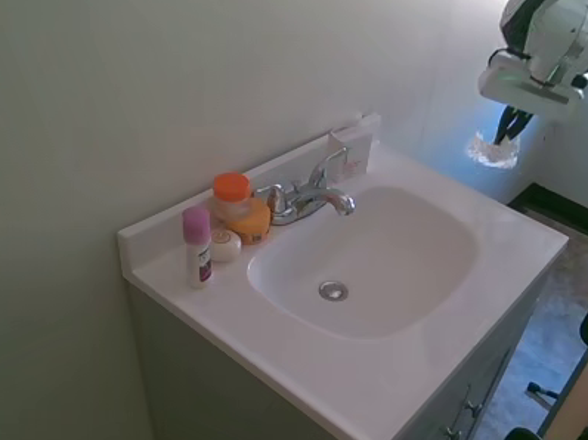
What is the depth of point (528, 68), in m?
1.041
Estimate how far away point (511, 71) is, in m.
1.050
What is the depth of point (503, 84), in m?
1.070
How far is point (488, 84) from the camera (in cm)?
107.0
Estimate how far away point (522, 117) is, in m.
1.126
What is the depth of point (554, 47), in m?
0.905
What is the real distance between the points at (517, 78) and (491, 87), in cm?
4.9
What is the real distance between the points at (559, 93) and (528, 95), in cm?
5.7
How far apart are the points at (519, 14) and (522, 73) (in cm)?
18.2
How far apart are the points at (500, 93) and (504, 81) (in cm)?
2.4
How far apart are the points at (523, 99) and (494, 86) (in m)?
0.065
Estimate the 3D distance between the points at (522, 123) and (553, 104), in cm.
6.6
